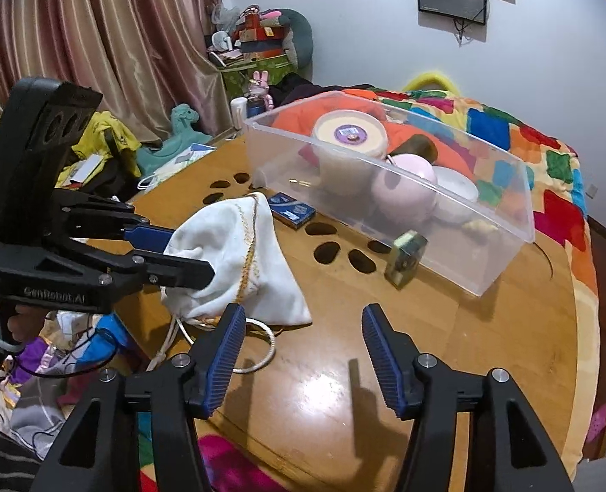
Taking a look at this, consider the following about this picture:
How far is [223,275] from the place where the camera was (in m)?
0.150

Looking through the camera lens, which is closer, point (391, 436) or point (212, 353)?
point (212, 353)

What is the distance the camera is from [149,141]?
141.0 cm

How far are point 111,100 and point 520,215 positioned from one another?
6.200 feet

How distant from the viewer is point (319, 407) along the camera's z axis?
13.2 centimetres

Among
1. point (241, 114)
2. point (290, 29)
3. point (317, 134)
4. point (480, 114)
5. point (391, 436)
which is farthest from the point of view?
point (290, 29)

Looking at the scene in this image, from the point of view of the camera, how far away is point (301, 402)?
5.29 inches

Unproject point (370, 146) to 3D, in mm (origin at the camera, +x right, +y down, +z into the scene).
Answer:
(58, -85, 208)

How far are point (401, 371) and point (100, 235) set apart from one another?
19.7 cm

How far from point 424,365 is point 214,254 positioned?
0.132 meters

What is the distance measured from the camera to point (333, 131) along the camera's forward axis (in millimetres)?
219

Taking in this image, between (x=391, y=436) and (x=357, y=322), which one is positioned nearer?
(x=391, y=436)

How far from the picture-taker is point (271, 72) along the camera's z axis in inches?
56.38

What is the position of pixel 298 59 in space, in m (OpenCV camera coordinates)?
(-0.030, -1.272, 1.450)

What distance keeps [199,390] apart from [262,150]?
21.8 centimetres

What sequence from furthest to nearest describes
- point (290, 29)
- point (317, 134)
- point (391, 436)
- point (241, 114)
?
1. point (290, 29)
2. point (241, 114)
3. point (317, 134)
4. point (391, 436)

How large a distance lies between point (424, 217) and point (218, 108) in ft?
6.553

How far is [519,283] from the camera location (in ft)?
0.611

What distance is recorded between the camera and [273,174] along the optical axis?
0.829 ft

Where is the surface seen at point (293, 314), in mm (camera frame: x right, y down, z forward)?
(-6, 44, 165)

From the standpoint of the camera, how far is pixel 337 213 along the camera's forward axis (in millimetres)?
229

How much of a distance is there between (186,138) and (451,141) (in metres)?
1.824
